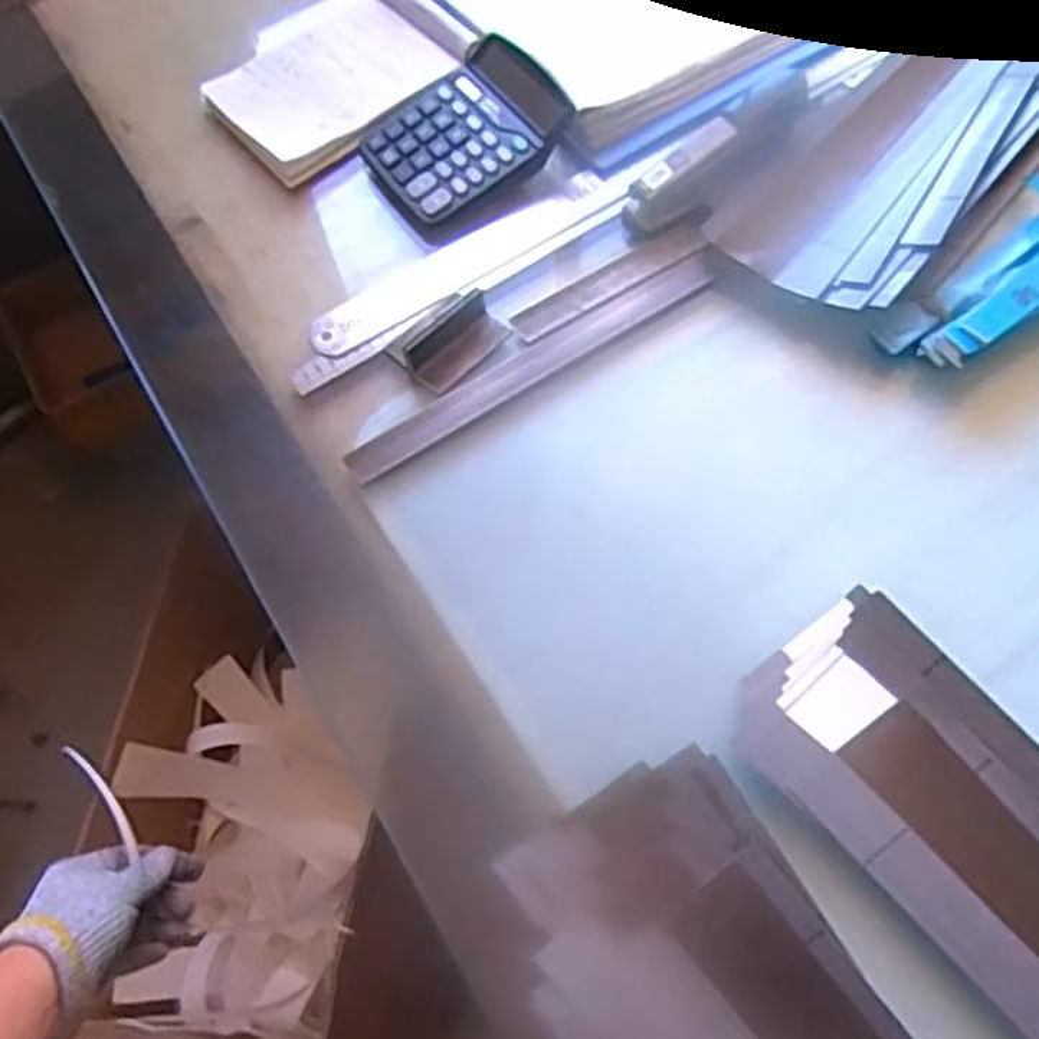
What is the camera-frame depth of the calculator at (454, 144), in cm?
72.9
